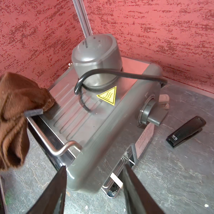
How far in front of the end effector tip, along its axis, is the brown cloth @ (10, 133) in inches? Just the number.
2.6
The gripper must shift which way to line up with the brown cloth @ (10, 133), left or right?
left
